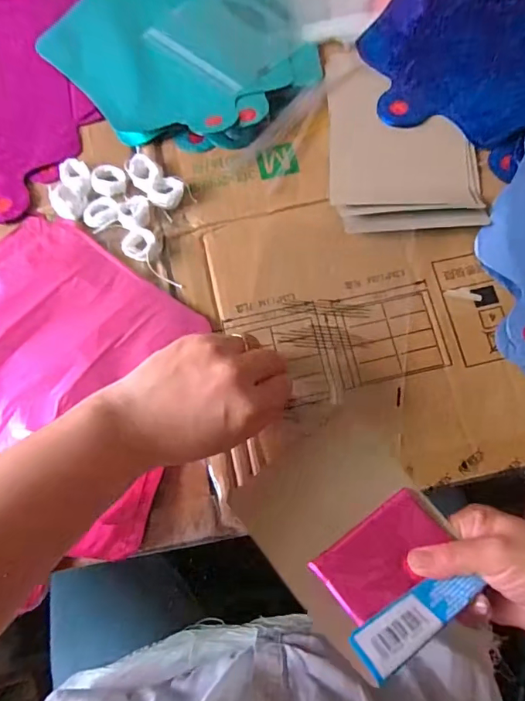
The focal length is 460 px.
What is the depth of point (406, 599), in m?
0.282
